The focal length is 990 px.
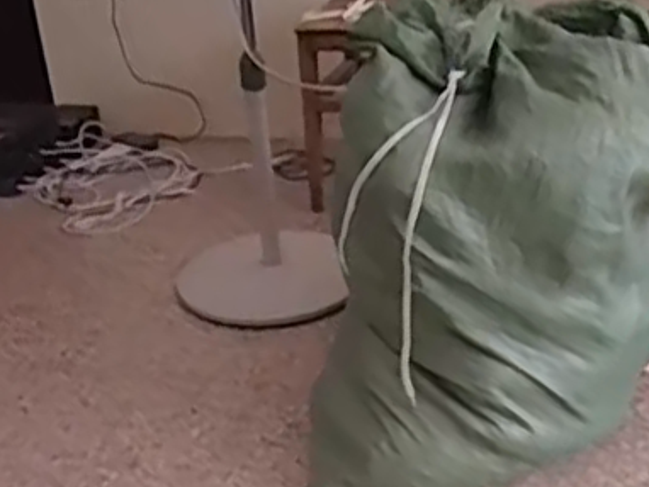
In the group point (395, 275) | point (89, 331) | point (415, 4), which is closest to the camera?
point (395, 275)

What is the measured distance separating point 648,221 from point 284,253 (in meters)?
0.706

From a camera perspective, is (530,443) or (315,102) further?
(315,102)

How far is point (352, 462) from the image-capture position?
132.0 cm

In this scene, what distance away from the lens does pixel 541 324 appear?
1.224m

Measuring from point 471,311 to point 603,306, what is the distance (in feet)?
0.585

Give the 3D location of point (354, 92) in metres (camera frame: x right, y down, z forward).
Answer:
(0.039, -0.196, 1.296)

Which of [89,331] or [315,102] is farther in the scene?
[315,102]

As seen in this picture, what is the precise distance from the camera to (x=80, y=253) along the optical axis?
2034mm

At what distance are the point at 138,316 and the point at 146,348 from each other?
0.174m

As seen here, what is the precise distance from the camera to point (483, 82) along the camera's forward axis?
125.8cm

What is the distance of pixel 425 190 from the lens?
1.162 m

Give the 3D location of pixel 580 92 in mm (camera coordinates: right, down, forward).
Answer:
(306, -181, 1196)

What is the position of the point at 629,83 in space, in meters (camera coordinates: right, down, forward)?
(0.364, -0.190, 1.191)

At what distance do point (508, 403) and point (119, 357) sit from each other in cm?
72.4

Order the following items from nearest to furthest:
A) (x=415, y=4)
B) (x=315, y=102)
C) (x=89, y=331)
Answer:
(x=415, y=4)
(x=89, y=331)
(x=315, y=102)

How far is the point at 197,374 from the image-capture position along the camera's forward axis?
63.75 inches

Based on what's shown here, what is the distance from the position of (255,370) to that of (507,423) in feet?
1.714

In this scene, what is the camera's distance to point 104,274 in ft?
6.509

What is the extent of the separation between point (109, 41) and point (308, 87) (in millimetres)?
646

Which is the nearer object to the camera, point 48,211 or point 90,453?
point 90,453

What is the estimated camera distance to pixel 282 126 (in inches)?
93.53

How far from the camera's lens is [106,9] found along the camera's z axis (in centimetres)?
244.2
